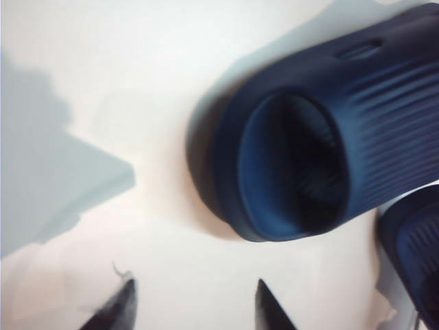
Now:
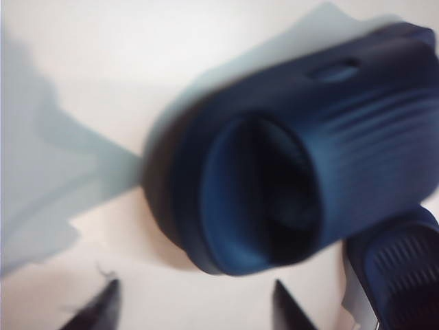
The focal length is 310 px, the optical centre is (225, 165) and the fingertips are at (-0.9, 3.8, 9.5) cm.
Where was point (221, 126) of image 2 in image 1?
[257, 104]
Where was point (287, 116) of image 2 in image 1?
[316, 91]
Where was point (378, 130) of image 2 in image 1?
[402, 100]
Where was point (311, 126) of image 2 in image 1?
[338, 99]
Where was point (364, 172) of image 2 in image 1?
[390, 140]
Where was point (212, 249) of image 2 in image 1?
[249, 215]
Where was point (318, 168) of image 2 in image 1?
[344, 136]
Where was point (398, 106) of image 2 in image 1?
[423, 78]
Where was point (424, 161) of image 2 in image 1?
out of view
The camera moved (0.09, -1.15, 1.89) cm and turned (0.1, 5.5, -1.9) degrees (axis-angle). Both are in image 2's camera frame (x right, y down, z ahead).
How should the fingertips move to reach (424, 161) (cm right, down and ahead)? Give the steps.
Match in image 1: out of view, so can't triangulate
Depth by eye ≈ 16.5 cm
Right of the camera = (x − centre x) × depth ÷ focal length = (424 − 225) × 16.5 ÷ 310 = 10.6 cm
Down from the camera = (y − centre y) × depth ÷ focal length = (161 − 165) × 16.5 ÷ 310 = -0.2 cm
From the fingertips = (right, down, depth) − fingertips = (10.6, -0.2, 16.5) − (-0.9, 3.8, 9.5) = (11.5, -4.0, 7.0) cm
Between the fingers? no
